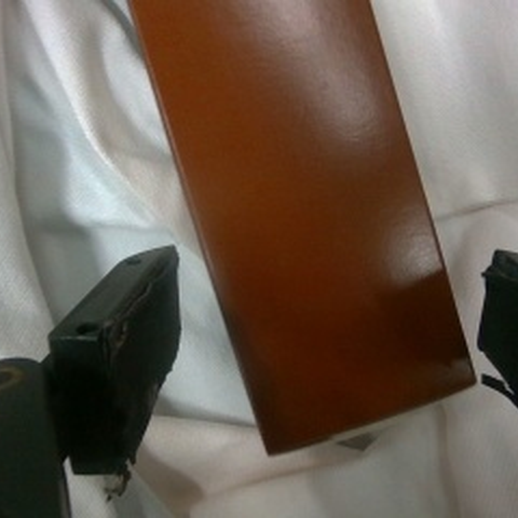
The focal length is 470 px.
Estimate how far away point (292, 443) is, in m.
0.103
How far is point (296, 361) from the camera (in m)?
0.102
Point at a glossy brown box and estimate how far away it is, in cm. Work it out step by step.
Position in the image: (303, 216)
Opposite edges: (196, 230), (414, 167)
Size in pixels = √((414 − 196)² + (230 − 167)²) = 227 px
Real size ≈ 4.8 cm
Distance = focal length × real size / size in pixels = 470 × 4.8 / 227 = 9.9 cm
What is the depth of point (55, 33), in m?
0.136
